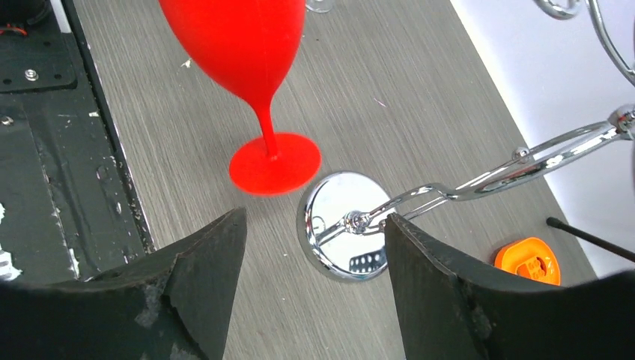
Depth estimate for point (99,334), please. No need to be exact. 6 centimetres
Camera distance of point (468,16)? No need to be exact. 72 centimetres
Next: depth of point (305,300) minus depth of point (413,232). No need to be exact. 27 centimetres
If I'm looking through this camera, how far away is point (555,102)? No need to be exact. 63 centimetres
